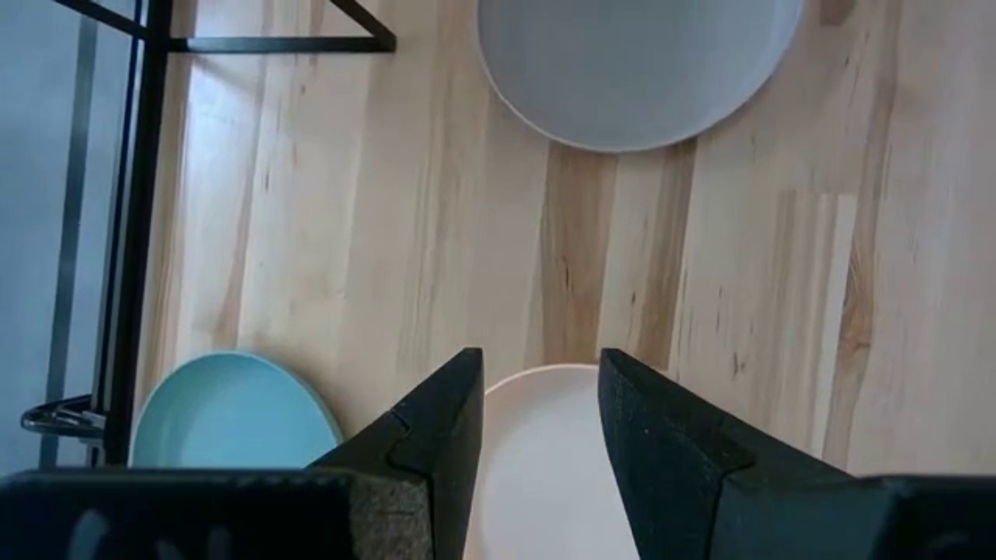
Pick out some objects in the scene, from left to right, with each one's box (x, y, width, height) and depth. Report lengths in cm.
1. black metal rack: [22, 0, 375, 465], 39.7 cm
2. light blue bowl: [129, 352, 212, 116], 38.7 cm
3. gray bowl: [478, 0, 325, 152], 31.6 cm

